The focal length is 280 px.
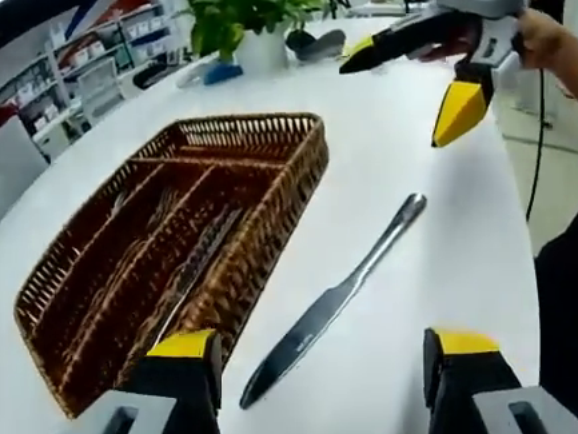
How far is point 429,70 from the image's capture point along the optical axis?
491 millimetres

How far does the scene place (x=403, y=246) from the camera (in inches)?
8.23

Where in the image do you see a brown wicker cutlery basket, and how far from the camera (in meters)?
[259,246], 0.203 meters

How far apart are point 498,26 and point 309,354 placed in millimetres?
276

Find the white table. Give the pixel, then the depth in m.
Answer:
[419,273], 0.189 m

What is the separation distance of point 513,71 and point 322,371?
0.793 ft

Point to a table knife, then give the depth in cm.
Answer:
[326,306], 18.9 cm

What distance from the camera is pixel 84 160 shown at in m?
0.569

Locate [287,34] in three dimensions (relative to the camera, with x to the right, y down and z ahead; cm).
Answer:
(-1.3, -48.4, 63.6)

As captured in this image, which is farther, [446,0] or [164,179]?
[164,179]

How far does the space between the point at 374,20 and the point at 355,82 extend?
109.3 cm

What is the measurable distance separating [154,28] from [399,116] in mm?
5154

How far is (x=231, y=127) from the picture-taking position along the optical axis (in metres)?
0.352

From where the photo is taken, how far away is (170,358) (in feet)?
0.282

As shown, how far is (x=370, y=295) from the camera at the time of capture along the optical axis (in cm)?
18.7

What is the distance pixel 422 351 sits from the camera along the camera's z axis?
0.487ft

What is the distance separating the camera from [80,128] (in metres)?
2.092

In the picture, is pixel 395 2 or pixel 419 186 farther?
pixel 395 2

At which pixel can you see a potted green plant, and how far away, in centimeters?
[246, 6], 49.3 centimeters

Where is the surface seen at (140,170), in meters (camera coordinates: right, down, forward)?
(-0.199, -0.061, 0.337)

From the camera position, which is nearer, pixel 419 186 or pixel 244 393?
pixel 244 393
